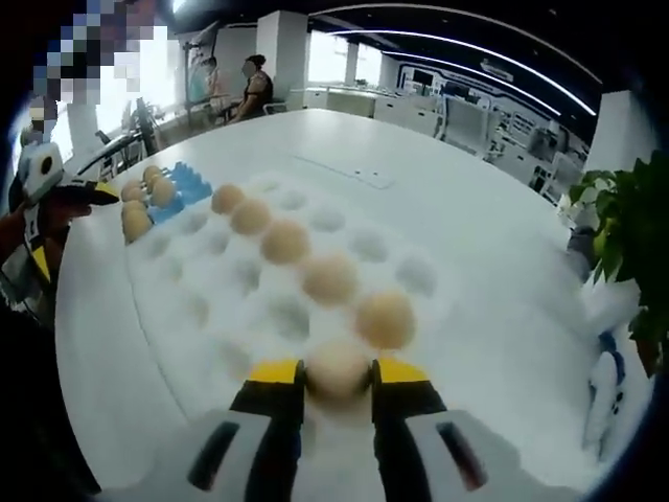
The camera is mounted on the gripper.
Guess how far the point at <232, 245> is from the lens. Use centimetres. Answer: about 18.6 cm
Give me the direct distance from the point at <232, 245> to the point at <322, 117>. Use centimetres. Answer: about 82.3 cm
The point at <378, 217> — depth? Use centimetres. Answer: about 28.7 cm
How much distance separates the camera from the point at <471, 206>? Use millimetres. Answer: about 346 mm
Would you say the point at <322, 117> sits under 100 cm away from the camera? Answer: yes
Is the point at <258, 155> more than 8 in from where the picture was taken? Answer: yes
